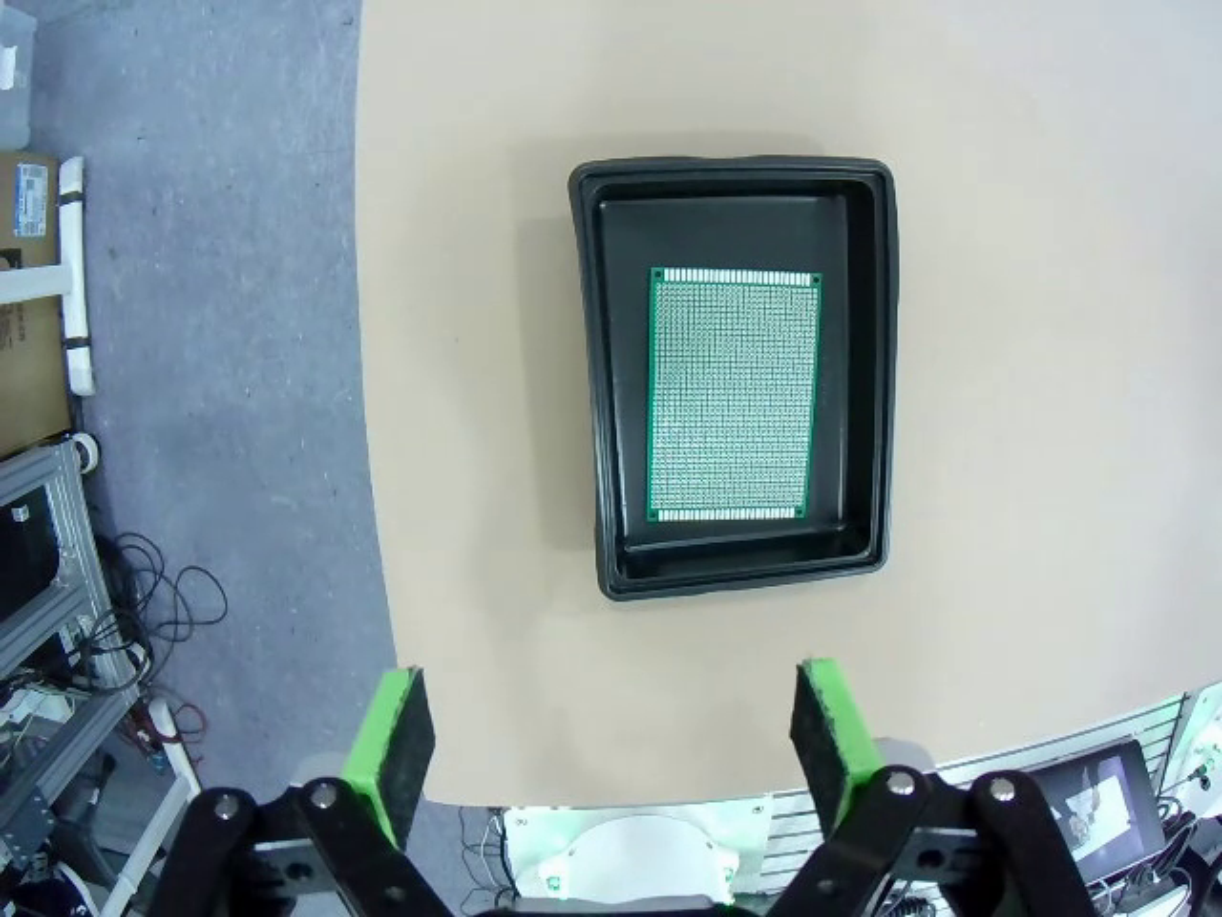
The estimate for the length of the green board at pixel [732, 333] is twelve centimetres.
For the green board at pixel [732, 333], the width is eight centimetres.
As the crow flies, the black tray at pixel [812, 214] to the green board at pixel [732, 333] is seven centimetres.
